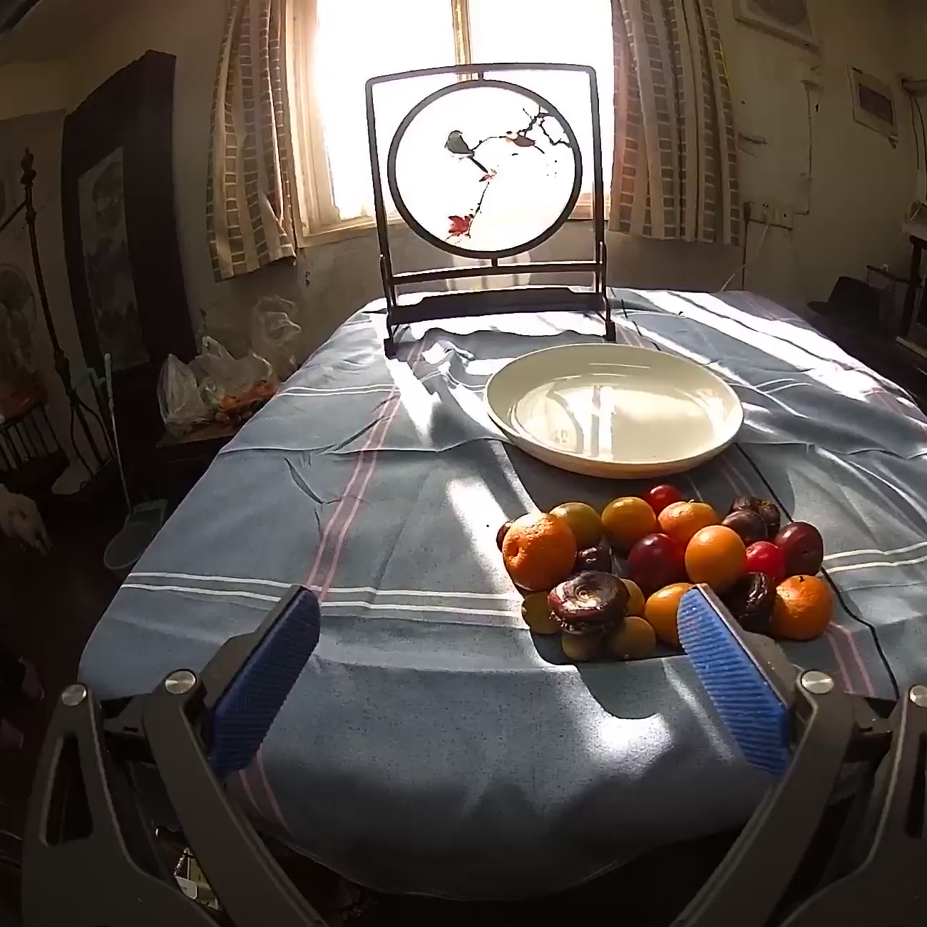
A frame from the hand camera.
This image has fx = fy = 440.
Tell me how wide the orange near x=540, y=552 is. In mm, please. 42mm or so.
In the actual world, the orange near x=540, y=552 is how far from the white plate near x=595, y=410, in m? They're about 0.237m apart.
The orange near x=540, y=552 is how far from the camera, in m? Depth: 0.236m.
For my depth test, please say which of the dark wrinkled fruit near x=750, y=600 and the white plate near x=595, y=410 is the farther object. It's the white plate.
